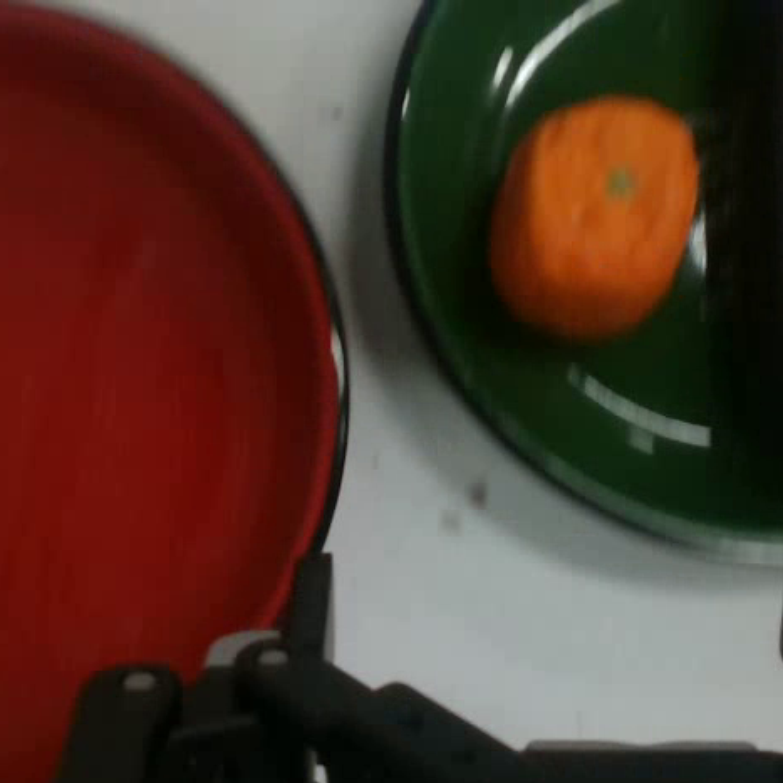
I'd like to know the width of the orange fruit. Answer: Approximately 5.4 cm.
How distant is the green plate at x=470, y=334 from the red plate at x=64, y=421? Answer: Approximately 12.8 cm.
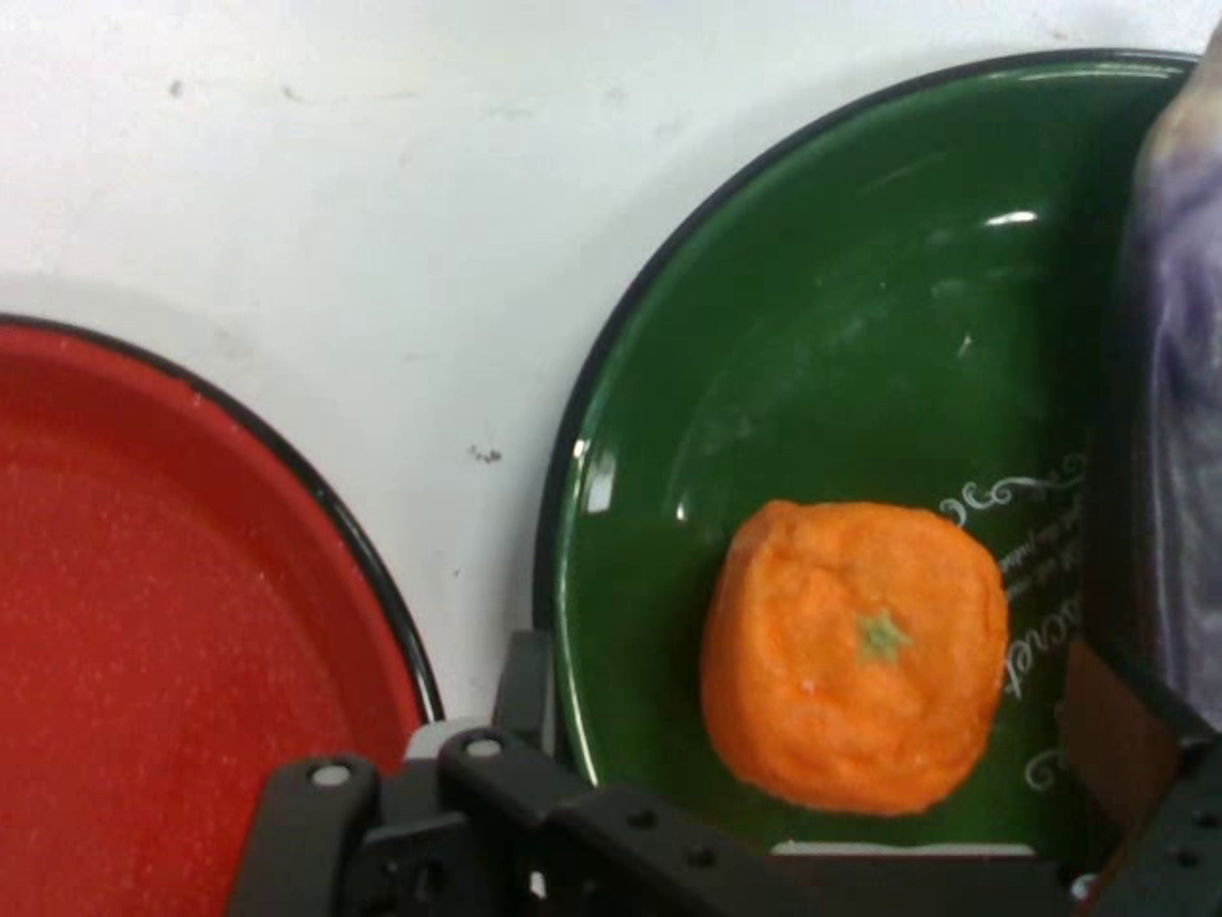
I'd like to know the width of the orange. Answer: Approximately 5.4 cm.
